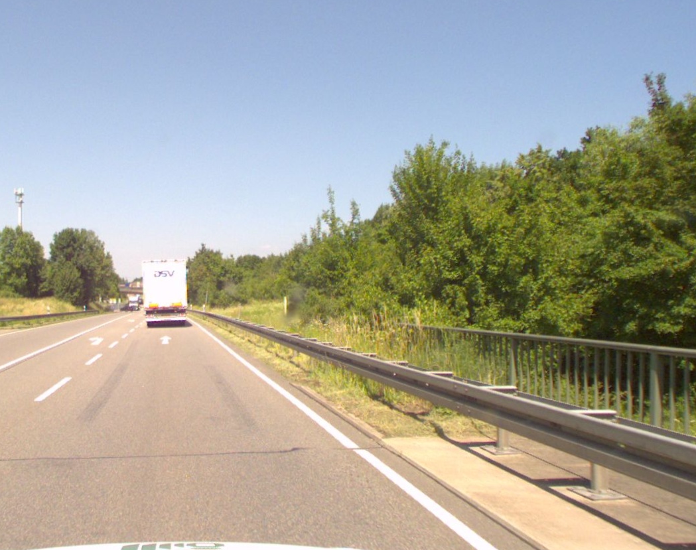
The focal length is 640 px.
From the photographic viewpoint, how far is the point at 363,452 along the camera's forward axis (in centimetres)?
652

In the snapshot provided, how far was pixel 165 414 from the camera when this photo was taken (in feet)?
27.0

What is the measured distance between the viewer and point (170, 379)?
1214cm

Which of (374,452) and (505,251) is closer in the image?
(374,452)

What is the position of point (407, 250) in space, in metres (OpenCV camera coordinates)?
(1.39, -0.63, 18.78)

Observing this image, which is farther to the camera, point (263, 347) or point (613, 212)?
point (613, 212)

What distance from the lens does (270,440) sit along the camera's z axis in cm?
698

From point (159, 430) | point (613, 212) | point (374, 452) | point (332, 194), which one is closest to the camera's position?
point (374, 452)

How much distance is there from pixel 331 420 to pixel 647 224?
15.6 meters

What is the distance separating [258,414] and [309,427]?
99cm

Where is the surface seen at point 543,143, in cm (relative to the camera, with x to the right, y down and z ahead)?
(1140, -808, 4611)

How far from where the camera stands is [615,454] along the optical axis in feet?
15.1

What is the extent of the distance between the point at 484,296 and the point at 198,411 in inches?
372

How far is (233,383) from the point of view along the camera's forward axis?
1166 centimetres

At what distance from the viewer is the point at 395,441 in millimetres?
6856

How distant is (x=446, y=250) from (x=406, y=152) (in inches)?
129

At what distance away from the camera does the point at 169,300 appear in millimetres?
36189

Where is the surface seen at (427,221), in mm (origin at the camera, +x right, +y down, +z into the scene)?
(1847, -1357, 18408)

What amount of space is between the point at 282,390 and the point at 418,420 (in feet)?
12.0

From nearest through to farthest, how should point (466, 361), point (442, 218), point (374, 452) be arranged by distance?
point (374, 452) < point (466, 361) < point (442, 218)

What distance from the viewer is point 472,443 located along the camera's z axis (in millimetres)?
6908

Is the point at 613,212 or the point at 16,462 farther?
the point at 613,212

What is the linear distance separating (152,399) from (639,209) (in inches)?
578
